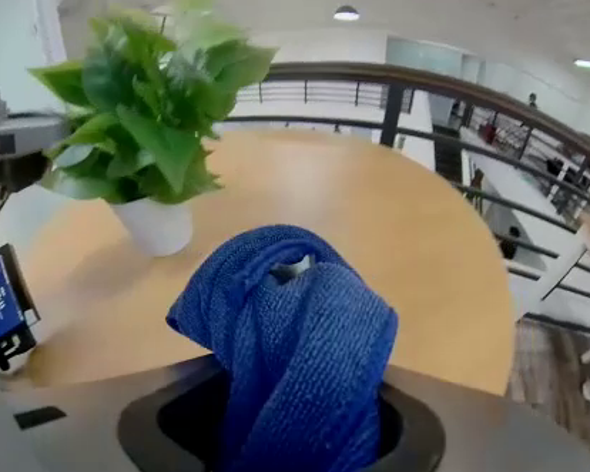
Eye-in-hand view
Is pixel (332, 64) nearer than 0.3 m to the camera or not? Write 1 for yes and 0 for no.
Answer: 0
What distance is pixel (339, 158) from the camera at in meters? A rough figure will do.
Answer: 0.56 m.
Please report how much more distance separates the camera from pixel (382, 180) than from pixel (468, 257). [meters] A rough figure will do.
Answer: 0.17 m.
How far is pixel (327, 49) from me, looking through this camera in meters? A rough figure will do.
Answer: 4.59 m.
